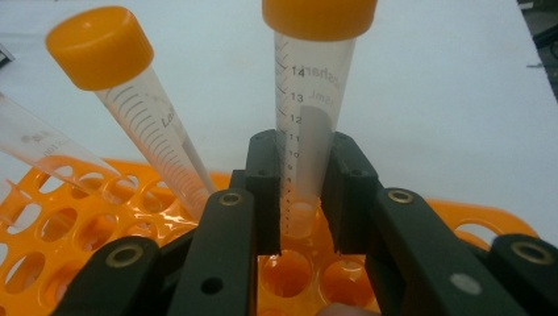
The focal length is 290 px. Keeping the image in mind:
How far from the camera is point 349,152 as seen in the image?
8.7 cm

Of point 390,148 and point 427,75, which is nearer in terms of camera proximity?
point 390,148

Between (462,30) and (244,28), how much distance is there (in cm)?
20.9

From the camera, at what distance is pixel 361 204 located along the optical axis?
0.256 ft

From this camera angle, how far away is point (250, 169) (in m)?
0.08

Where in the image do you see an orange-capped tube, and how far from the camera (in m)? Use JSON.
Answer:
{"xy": [312, 99], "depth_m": 0.066}

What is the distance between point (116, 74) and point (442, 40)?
0.27 m

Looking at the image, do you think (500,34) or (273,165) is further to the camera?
(500,34)

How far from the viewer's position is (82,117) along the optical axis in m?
0.26

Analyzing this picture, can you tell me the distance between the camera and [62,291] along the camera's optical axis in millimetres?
119

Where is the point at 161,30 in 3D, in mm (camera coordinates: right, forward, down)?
(-137, 333, -148)

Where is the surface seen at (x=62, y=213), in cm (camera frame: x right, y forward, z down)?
(-10.5, 13.8, 2.7)

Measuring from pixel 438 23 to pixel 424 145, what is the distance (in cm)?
14.7

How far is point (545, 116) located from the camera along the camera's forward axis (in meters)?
0.18

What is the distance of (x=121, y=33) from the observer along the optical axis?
0.07 metres

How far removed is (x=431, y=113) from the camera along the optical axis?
0.20 metres

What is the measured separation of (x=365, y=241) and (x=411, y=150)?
0.402 feet
